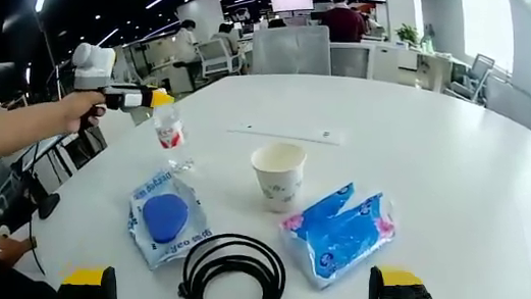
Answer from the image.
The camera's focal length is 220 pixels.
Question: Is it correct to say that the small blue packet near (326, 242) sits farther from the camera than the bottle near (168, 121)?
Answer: no

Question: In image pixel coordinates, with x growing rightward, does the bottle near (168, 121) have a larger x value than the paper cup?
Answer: no

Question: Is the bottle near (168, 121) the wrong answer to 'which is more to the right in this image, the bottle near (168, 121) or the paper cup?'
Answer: yes

